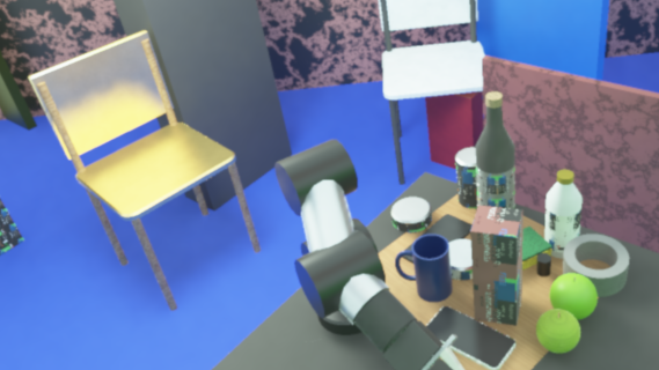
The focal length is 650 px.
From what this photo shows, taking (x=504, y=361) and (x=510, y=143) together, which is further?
(x=510, y=143)

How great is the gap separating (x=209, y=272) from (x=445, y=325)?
160.4 cm

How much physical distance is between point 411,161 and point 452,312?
6.044ft

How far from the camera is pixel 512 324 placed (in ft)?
3.654

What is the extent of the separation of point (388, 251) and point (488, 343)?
0.307 m

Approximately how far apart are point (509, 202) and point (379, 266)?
0.437 m

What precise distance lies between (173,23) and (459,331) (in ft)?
5.796

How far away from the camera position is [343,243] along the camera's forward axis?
961mm

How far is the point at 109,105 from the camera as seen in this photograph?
242.2 cm

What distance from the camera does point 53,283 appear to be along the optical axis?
8.841 ft

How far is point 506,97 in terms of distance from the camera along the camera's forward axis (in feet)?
5.229

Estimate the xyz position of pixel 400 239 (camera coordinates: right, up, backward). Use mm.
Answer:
(146, -114, -1341)

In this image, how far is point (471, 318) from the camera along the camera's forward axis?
113.5 centimetres

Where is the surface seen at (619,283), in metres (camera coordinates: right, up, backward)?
(0.515, -0.178, -1.119)

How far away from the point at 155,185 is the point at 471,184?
4.294 ft

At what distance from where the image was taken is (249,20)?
8.870ft

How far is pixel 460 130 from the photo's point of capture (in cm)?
269.5

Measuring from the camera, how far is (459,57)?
107.03 inches

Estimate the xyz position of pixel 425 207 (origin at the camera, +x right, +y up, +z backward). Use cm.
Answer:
(20.2, -4.8, -135.5)
